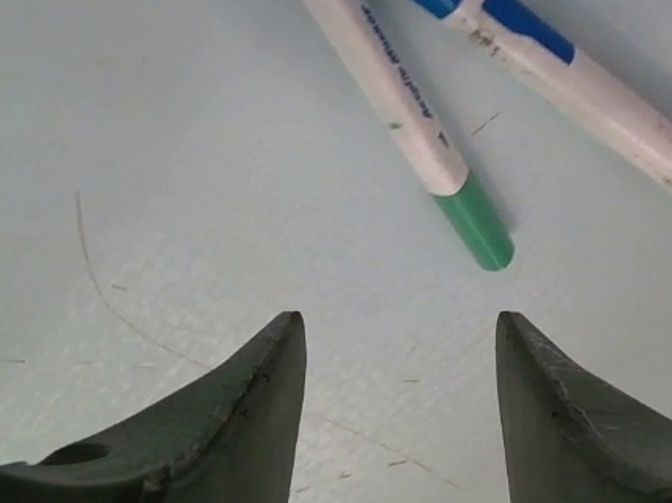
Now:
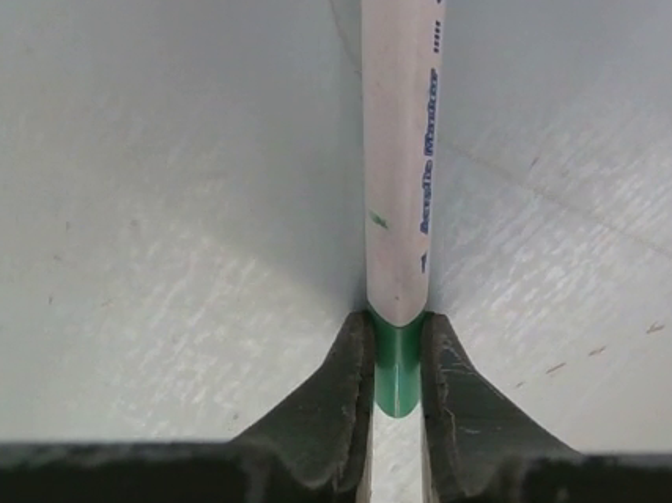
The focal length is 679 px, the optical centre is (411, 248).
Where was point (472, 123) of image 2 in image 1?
[187, 340]
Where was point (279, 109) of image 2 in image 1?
[58, 326]
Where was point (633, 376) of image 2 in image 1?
out of view
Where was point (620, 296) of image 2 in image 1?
[311, 452]
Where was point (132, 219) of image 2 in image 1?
out of view
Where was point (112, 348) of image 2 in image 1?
out of view
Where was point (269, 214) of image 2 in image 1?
[53, 386]
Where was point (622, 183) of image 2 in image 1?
hidden
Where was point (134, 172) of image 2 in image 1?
out of view
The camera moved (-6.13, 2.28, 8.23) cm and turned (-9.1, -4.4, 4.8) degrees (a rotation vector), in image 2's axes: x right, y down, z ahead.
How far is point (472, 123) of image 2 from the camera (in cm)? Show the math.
Same point in image 1: (187, 340)
Lens distortion: small
Corrected for the turn = (187, 340) rotated by (9.1, 4.4, -4.8) degrees = (249, 247)
Parallax in x = 249 − 472 = -223 px
Pixels from centre = 249 − 411 = -162 px
Depth = (focal length × move right − pixels from centre × move ahead) ÷ parallax = (679 × (-6.13) − (-162) × 8.23) ÷ (-223) = (-4162.27 − (-1333.26)) ÷ (-223) = -2829.01 ÷ (-223) = 12.7 cm
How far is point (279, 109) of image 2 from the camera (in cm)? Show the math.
Same point in image 1: (58, 326)
Lens distortion: small
Corrected for the turn = (58, 326) rotated by (9.1, 4.4, -4.8) degrees = (127, 243)
Parallax in x = 127 − 279 = -152 px
Pixels from centre = 127 − 411 = -284 px
Depth = (focal length × move right − pixels from centre × move ahead) ÷ parallax = (679 × (-6.13) − (-284) × 8.23) ÷ (-152) = (-4162.27 − (-2337.32)) ÷ (-152) = -1824.95 ÷ (-152) = 12.0 cm
